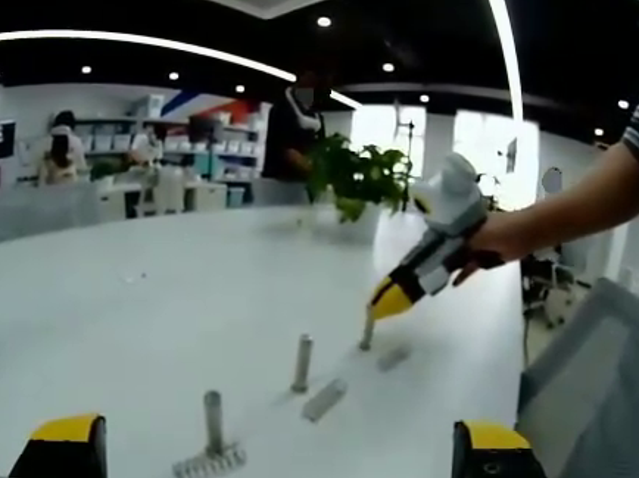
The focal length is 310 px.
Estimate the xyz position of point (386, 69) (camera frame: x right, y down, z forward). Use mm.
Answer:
(1105, -2691, 4340)

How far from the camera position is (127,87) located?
3.87 metres

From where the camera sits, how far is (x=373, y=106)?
518.8 cm

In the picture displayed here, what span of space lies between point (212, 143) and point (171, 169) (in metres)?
1.65

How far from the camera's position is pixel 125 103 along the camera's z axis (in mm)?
3927

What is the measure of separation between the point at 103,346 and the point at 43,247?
59.9cm

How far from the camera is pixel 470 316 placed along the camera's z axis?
486 mm

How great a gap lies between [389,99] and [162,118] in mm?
3788

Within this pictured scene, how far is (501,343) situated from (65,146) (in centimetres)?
267.4

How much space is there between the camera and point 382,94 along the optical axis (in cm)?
497.1

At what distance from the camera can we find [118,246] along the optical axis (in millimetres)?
665

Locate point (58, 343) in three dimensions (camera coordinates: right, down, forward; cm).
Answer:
(-30.6, 11.4, 25.5)

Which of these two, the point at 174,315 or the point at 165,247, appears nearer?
the point at 174,315

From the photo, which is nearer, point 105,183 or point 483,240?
point 483,240

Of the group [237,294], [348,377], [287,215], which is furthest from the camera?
[287,215]

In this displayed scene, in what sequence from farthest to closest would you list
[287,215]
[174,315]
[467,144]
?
[467,144] → [287,215] → [174,315]

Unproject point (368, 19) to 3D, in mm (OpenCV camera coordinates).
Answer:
(660, -2650, 3036)

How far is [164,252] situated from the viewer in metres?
0.65

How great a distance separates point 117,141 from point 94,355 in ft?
16.20

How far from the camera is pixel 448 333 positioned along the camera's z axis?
1.377 ft

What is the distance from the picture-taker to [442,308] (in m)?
0.51

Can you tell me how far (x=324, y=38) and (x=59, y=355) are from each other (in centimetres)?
447.1

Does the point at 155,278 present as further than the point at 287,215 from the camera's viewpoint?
No
